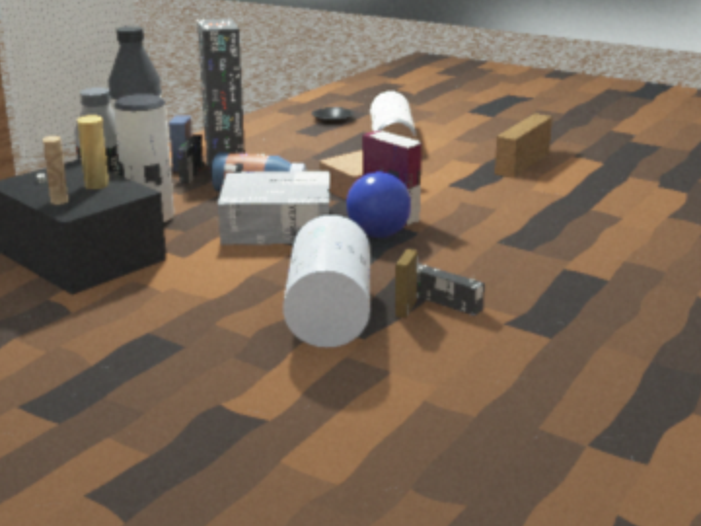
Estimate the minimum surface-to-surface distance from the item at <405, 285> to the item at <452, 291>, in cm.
0.7
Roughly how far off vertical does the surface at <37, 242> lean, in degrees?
0
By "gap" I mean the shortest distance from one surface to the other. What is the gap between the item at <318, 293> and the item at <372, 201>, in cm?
4.1
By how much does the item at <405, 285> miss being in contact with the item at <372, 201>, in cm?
11.5
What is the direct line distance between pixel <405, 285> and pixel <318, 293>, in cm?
8.9
